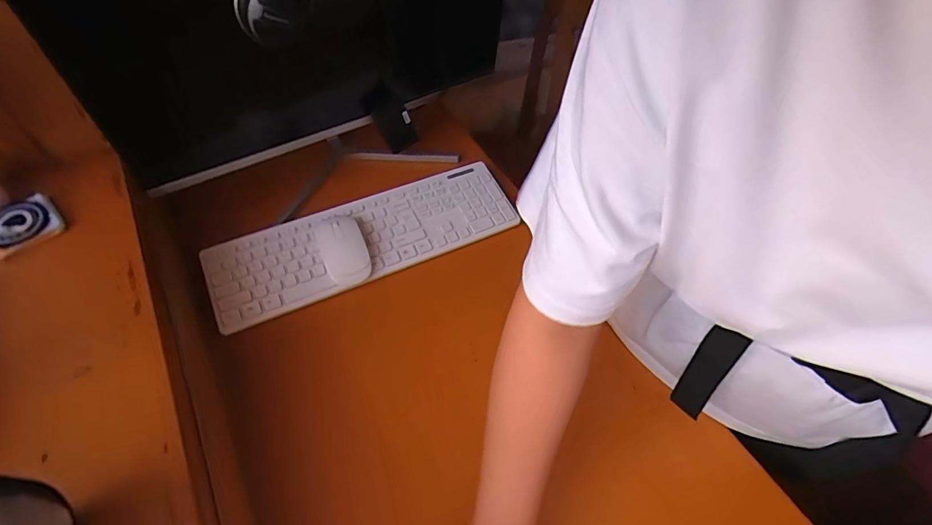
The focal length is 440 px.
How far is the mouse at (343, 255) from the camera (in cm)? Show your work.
Endpoints: (332, 217), (355, 285)
Real size ≈ 9.8 cm
Apparent size = √((355 - 332)² + (285 - 217)²) = 72 px
Distance from the camera = focal length · real size / apparent size = 440 · 9.8 / 72 = 59.9 cm
